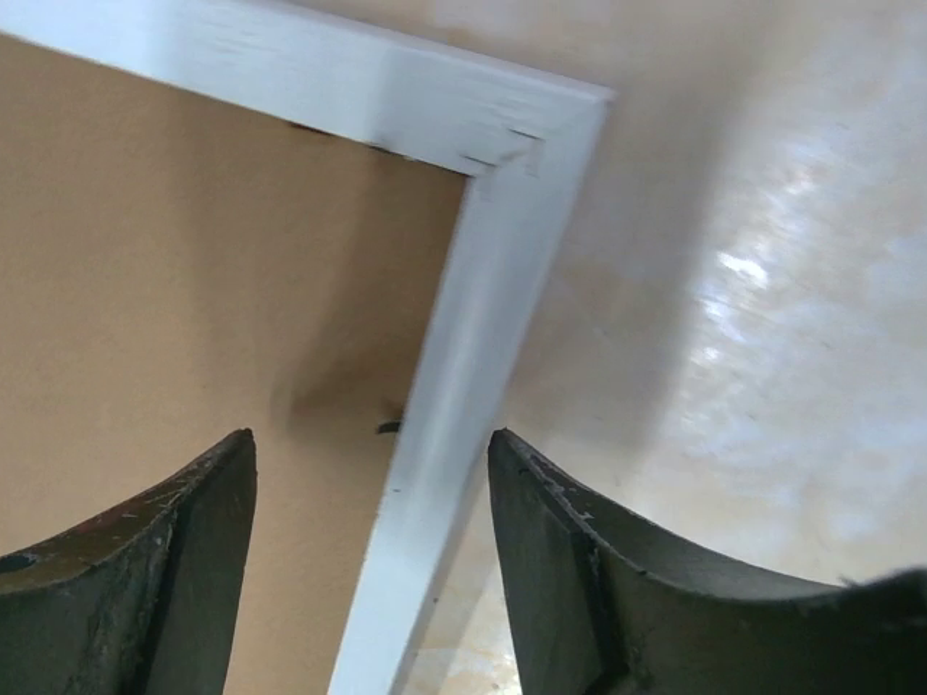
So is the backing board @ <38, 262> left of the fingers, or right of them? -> Left, as far as I can tell.
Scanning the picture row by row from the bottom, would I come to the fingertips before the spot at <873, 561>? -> No.
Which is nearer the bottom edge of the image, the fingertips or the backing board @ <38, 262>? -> The fingertips are closer to the bottom edge than the backing board @ <38, 262>.
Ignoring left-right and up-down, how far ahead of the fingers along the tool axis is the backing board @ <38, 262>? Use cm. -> That'd be 5.4 centimetres.
